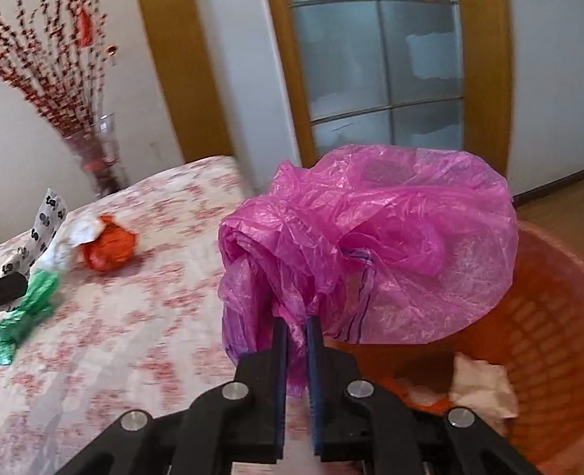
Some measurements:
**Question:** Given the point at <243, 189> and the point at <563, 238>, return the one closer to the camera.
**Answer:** point at <243, 189>

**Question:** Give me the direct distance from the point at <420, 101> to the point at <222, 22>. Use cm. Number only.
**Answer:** 102.2

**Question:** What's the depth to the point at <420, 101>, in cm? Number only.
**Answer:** 139.7

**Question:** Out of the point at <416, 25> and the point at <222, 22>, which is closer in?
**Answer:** point at <222, 22>

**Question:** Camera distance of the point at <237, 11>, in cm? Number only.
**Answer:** 78.0

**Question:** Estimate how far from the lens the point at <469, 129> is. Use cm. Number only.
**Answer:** 146.0

